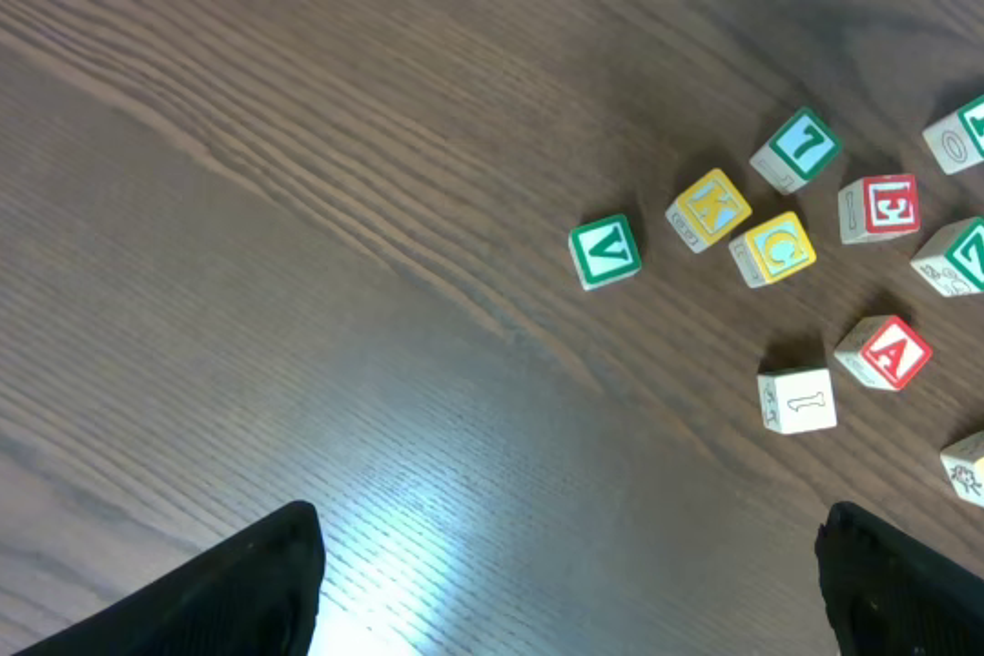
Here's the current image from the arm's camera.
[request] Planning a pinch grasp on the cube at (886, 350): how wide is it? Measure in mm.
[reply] 39 millimetres.
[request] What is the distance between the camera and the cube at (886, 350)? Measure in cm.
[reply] 30.6 centimetres.
